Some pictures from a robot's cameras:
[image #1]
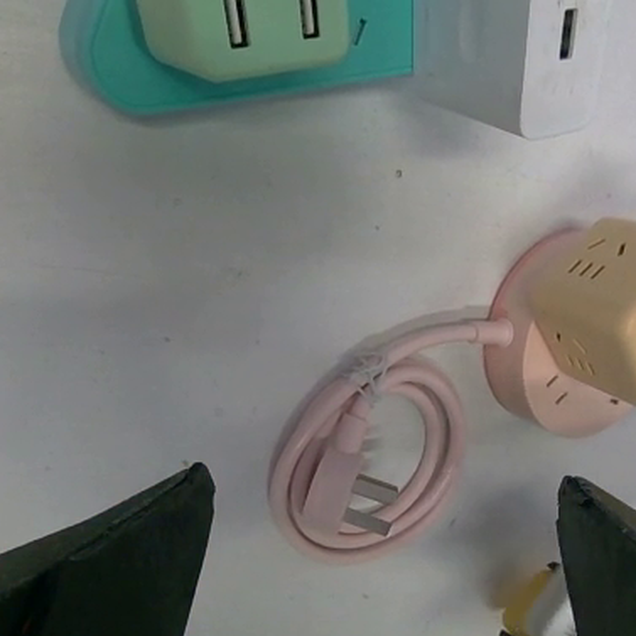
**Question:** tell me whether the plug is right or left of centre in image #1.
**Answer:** Left

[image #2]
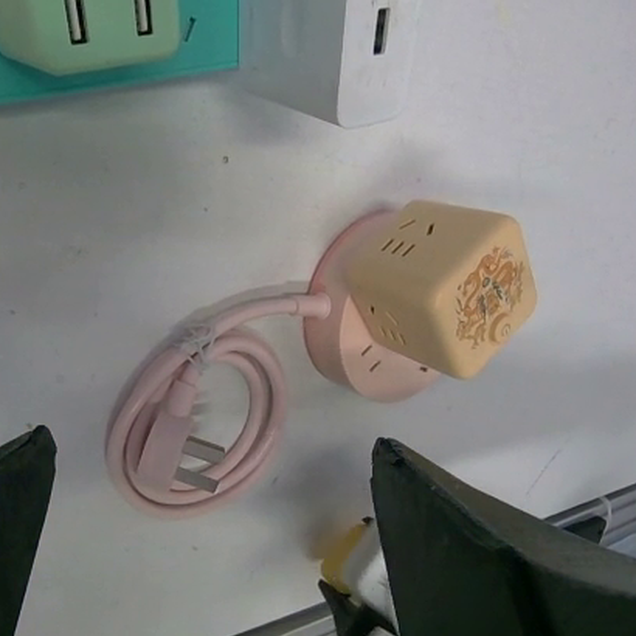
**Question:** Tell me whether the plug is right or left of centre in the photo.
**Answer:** Left

